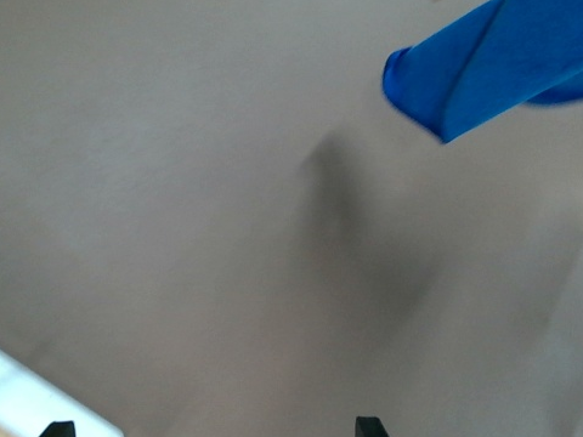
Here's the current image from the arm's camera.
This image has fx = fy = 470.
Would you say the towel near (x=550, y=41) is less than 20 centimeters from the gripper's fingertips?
no
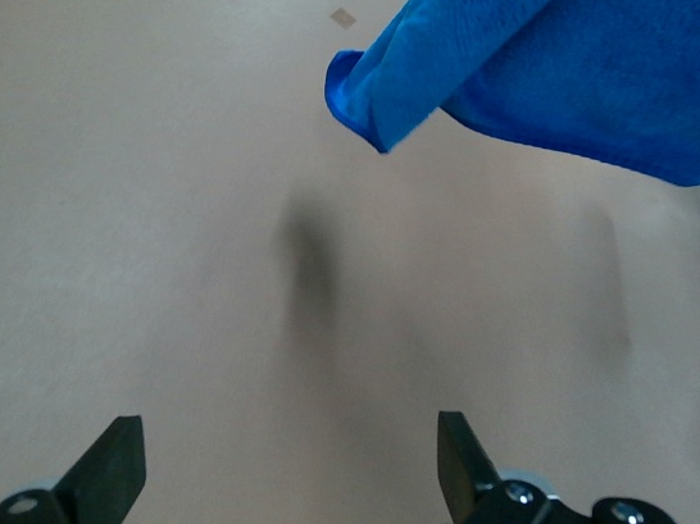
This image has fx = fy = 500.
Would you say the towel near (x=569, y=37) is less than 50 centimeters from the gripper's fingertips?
yes
